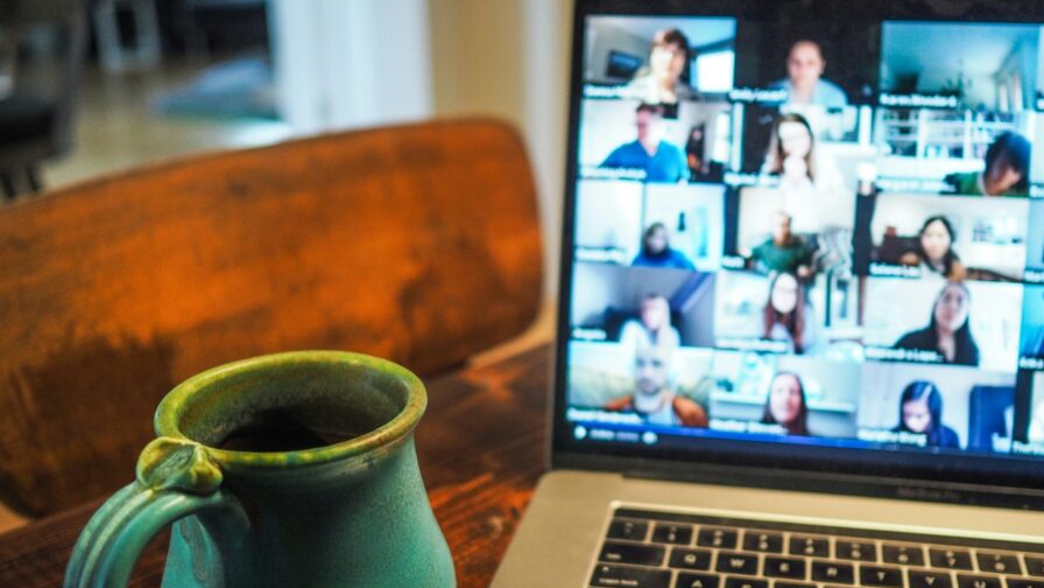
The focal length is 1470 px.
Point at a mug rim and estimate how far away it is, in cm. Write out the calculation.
Pixel: (300, 455)
Edge pixels: (154, 414), (427, 405)
Size in the image = √((427 − 154)² + (414 − 405)²) = 273 px
Actual size ≈ 8.5 cm
Depth = focal length × actual size / size in the image = 1470 × 8.5 / 273 = 45.8 cm
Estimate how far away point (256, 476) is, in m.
0.44
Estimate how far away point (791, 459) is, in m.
0.60
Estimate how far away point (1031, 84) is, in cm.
57.7
